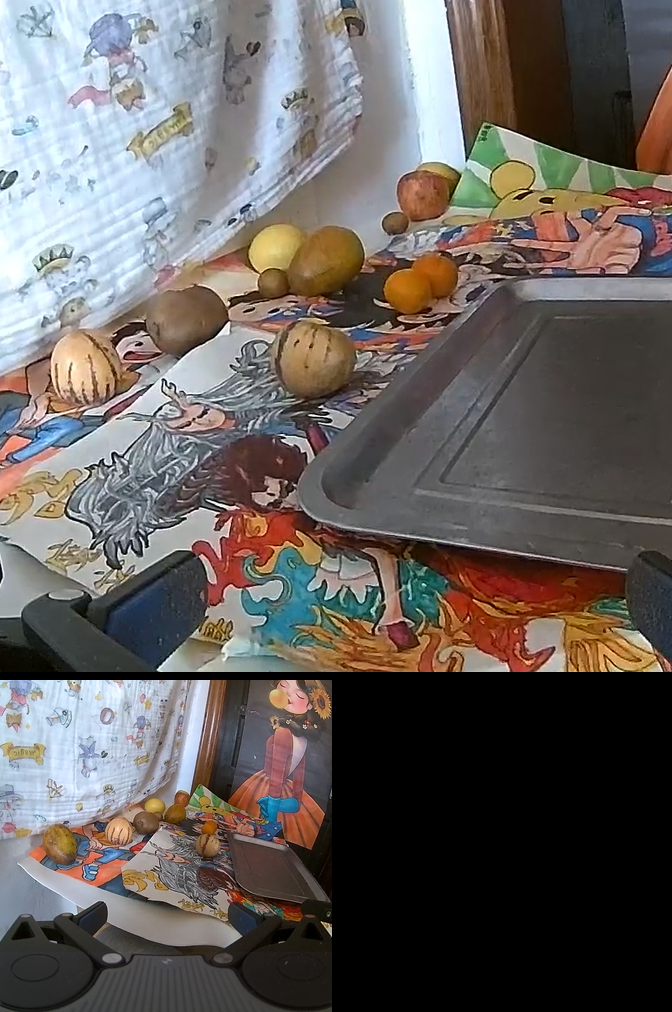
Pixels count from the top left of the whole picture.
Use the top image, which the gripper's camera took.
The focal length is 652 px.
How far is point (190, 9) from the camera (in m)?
0.461
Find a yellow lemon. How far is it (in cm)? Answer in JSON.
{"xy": [276, 247], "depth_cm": 58.0}
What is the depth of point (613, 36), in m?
0.825
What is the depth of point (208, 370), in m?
0.409
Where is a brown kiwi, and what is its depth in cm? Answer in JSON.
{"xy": [186, 320], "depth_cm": 43.8}
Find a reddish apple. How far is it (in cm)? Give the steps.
Pixel: (420, 194)
Edge pixels: (397, 196), (450, 196)
Size in the image = 450 - 397 = 53 px
True size: about 6.3 cm
Depth = focal length * true size / size in the image = 652 * 6.3 / 53 = 77.5 cm
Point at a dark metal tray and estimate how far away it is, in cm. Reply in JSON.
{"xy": [575, 428], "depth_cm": 30.7}
